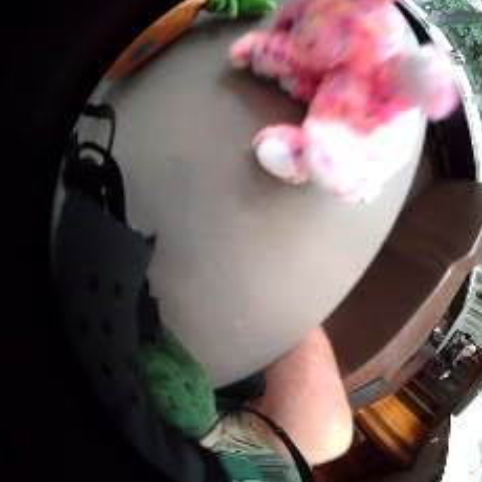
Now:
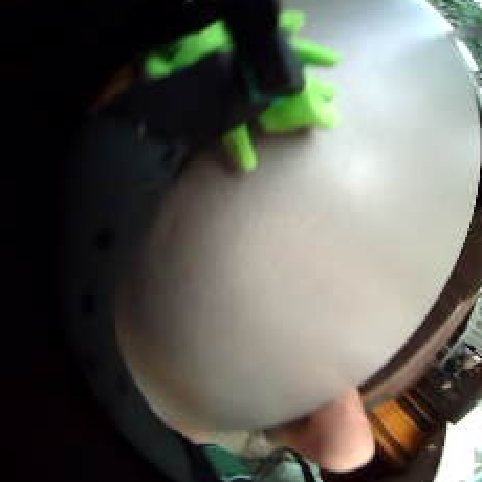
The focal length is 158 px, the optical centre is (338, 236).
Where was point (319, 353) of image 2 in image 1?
[232, 181]
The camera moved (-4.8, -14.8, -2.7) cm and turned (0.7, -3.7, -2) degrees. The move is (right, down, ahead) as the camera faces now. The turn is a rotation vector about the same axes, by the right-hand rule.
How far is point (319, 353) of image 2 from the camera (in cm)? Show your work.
In image 1: (232, 181)
Lens distortion: too large to triangulate
Depth: about 12.5 cm
